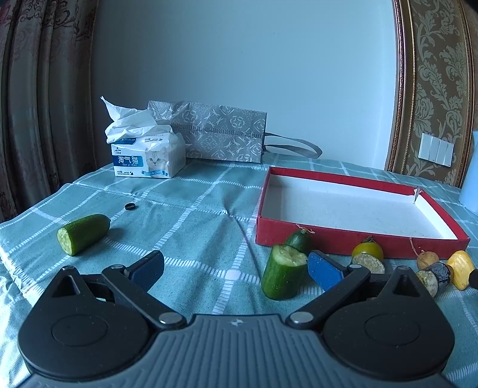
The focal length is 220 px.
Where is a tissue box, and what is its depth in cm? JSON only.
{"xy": [146, 156], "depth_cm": 38.5}
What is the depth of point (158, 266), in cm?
11.8
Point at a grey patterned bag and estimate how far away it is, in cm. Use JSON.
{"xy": [220, 132], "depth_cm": 49.6}
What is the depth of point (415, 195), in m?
0.345
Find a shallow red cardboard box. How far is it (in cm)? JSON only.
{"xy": [344, 209], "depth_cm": 32.2}
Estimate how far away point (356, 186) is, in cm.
37.7
